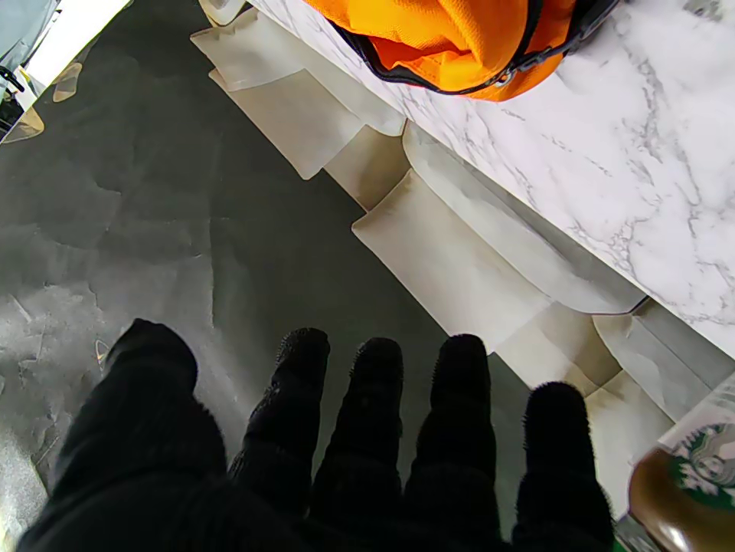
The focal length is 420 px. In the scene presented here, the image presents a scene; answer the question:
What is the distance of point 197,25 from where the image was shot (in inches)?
35.20

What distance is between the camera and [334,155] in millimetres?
766

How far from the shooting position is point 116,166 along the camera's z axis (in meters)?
0.828

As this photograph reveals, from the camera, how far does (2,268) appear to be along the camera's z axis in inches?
34.08

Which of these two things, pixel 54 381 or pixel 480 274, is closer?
pixel 480 274

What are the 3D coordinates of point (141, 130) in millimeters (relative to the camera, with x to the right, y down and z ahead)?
(-462, -295, 833)

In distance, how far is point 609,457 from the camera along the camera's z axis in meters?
0.561

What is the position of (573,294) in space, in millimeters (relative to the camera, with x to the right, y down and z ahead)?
(284, 27, 597)

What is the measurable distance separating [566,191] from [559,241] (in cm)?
27.7

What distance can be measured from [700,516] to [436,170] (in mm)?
624

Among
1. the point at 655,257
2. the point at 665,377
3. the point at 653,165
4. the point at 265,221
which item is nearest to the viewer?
the point at 653,165

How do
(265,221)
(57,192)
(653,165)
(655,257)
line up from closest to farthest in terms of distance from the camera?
(653,165), (655,257), (265,221), (57,192)

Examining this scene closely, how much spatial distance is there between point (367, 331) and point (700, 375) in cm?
44.1

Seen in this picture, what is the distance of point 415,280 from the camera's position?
684 millimetres

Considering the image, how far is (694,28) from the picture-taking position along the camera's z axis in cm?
16.6

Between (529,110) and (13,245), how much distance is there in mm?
1059

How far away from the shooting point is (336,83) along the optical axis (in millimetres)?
767

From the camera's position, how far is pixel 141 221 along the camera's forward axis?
78.4 centimetres

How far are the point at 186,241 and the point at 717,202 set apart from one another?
0.733 metres

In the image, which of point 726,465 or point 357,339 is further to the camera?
point 357,339

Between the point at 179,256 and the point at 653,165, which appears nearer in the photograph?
the point at 653,165

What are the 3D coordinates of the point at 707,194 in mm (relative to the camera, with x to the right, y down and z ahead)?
(176, -42, 230)

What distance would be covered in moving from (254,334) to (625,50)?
61.0 centimetres
